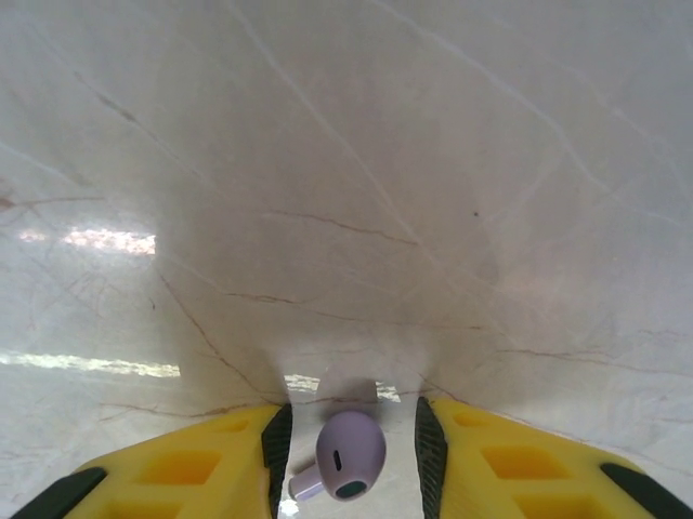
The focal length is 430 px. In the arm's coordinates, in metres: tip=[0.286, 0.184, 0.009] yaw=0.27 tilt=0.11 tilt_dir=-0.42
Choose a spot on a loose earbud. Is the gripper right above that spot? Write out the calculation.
Loose earbud: at (349, 452)
Going straight down, the gripper lands at: (348, 421)
Error right in the image ≈ -0.001 m
Error up in the image ≈ 0.001 m
Image right, in the arm's axes = (cos(yaw), sin(yaw)) = (cos(0.27), sin(0.27)) = (0.964, 0.267)
Image up, in the arm's axes = (-sin(yaw), cos(yaw)) = (-0.267, 0.964)
Move = error right × image right + error up × image up = -0.001 × (0.964, 0.267) + 0.001 × (-0.267, 0.964) = (-0.001, 0.001) m
Goal = tip + move = (0.286, 0.184) + (-0.001, 0.001) = (0.285, 0.185) m
Length of the move = √((-0.001)² + 0.001²) = 0.001 m
Lined up (within 0.02 m)? 0.001 < 0.02, so yes
